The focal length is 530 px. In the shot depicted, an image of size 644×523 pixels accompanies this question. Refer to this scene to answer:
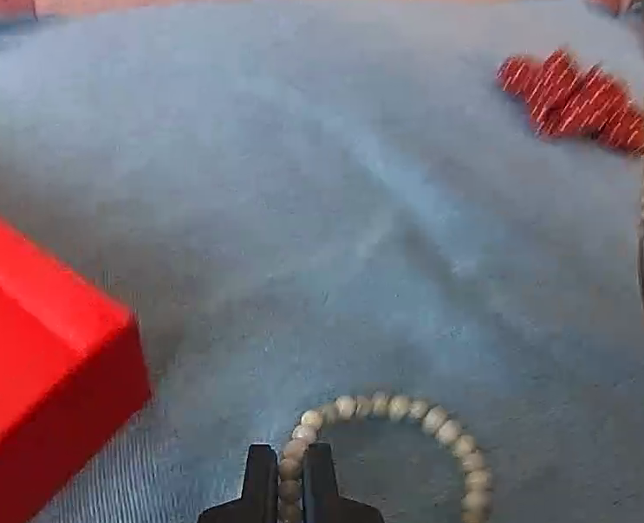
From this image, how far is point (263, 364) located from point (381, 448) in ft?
0.14

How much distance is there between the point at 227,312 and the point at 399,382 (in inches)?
2.30

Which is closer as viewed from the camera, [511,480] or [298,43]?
[511,480]

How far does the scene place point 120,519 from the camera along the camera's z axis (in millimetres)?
115

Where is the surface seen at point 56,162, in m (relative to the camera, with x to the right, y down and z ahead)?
(-0.121, -0.049, 0.221)

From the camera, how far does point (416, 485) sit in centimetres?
13.1

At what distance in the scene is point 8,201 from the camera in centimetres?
20.0

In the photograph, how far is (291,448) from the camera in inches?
5.04

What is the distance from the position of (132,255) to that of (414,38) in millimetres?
281

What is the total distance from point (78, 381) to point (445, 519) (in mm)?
98

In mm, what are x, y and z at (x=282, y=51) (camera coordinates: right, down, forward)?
(-23, -136, 324)

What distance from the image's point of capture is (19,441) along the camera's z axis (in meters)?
0.10

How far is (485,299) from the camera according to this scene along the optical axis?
0.18m

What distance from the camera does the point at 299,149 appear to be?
241 millimetres

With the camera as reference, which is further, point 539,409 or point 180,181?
point 180,181

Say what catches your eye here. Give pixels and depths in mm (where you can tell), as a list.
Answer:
- blue blanket (382, 230): 205 mm
- red tray (18, 300): 158 mm
- grey bead bracelet (434, 429)

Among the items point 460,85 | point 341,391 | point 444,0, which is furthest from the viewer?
point 444,0

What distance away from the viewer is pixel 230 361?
0.508 ft
